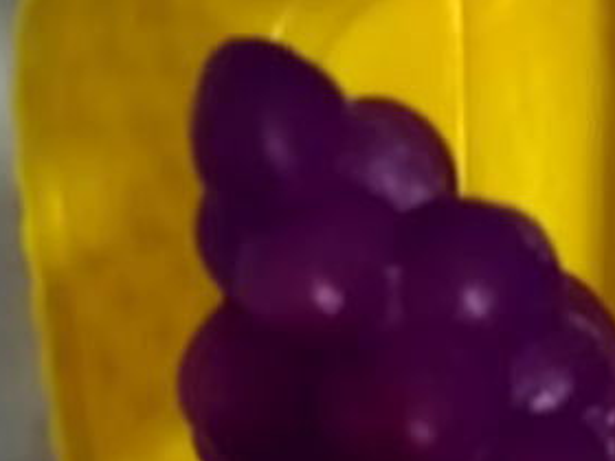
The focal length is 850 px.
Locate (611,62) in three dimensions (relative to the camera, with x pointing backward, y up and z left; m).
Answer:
(-0.248, 0.053, -0.093)

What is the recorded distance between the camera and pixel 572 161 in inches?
10.16

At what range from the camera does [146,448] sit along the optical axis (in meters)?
0.21

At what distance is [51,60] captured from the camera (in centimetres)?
16.9

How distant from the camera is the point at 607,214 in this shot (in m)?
0.26

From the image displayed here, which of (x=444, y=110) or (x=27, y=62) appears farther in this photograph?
(x=444, y=110)

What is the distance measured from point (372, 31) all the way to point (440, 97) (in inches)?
1.17

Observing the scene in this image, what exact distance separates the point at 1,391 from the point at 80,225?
165mm

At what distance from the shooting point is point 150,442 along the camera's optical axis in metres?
0.21

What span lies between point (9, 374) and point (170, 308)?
132 millimetres

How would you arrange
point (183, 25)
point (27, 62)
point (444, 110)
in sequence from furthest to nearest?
point (444, 110)
point (183, 25)
point (27, 62)

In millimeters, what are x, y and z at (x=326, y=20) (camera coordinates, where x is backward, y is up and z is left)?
(-261, 65, -5)

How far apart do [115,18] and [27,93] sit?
0.03 meters

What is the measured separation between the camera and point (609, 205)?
0.850 feet

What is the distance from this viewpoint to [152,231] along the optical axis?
214 mm

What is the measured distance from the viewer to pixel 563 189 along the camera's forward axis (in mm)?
261

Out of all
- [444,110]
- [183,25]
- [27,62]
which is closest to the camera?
[27,62]

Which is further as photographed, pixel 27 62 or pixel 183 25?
pixel 183 25

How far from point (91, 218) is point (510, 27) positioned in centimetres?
14.1

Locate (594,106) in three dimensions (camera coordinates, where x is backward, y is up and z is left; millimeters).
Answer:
(-253, 40, -88)

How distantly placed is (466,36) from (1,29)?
0.17m

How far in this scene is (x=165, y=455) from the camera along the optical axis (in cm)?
22.0
